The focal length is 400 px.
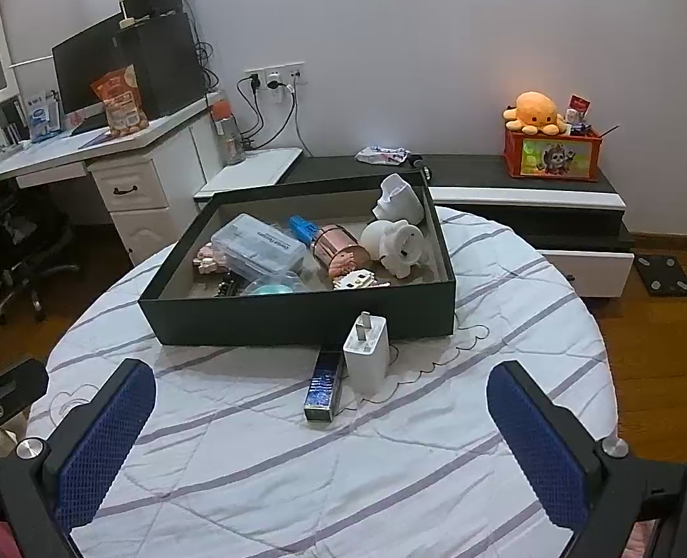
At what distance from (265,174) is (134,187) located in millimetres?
472

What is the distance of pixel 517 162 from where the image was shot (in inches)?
46.52

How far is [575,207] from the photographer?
3.446 ft

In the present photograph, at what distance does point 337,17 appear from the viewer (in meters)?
1.19

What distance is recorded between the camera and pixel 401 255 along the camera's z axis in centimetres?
37.6

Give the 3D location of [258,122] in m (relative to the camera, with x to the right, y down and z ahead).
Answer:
(-0.339, -0.635, 1.503)

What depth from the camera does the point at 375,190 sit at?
493 millimetres

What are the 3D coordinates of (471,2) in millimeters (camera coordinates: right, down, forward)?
(453, -923, 1060)

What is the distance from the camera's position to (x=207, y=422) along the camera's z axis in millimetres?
292

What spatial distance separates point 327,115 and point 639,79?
125.9cm

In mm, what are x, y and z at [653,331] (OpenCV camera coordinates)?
(1089, 203, 1077)

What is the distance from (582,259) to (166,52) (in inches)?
61.55

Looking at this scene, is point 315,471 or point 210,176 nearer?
point 315,471

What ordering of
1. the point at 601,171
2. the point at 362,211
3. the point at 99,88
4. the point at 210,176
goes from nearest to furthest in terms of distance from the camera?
the point at 362,211 → the point at 99,88 → the point at 601,171 → the point at 210,176

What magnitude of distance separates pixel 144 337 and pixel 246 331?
129 mm

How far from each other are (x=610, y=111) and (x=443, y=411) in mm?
1473

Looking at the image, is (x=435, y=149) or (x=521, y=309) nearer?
(x=521, y=309)

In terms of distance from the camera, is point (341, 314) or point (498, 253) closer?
point (341, 314)

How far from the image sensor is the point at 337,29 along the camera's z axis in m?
1.22

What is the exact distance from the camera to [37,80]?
5.103 feet

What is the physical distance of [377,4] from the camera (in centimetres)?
113.5

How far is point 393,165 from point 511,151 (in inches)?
16.47

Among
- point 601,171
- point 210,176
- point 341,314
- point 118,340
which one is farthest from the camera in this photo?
point 210,176
